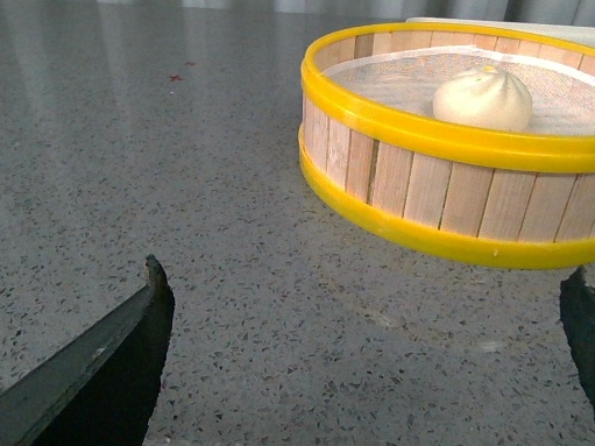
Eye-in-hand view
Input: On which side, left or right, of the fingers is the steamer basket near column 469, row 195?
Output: right
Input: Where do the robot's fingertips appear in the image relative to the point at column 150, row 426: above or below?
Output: Above.
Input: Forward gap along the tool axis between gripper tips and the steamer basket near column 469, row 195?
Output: 0.101 metres forward.
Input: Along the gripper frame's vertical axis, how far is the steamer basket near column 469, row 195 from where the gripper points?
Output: 0.033 metres down.
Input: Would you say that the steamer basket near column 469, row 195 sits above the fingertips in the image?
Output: Yes.
